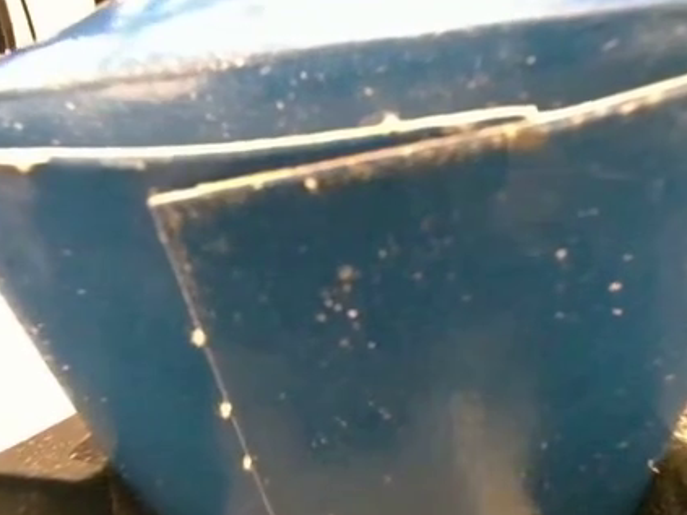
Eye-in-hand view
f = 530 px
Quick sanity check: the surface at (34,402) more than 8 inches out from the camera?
yes
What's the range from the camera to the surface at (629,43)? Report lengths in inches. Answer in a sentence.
The surface at (629,43) lies at roughly 1.6 inches from the camera.
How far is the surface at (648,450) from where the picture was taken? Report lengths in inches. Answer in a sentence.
In camera coordinates, the surface at (648,450) has a depth of 2.4 inches.
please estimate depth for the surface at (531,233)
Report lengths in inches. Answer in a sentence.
The image puts the surface at (531,233) at a depth of 1.8 inches.
